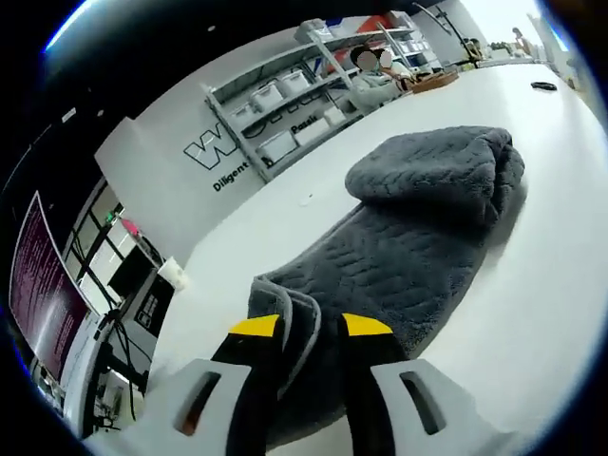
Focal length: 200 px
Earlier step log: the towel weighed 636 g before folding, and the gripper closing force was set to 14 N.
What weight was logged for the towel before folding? The towel's logged weight before folding was 636 g.
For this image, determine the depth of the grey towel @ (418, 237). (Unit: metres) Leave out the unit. 0.150
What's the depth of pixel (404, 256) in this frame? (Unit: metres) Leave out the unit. 0.146
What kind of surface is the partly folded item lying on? A white tabletop
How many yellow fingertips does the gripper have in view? There are two yellow fingertips in view.
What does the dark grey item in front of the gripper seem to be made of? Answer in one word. Fabric
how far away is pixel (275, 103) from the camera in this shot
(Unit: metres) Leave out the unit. 1.796
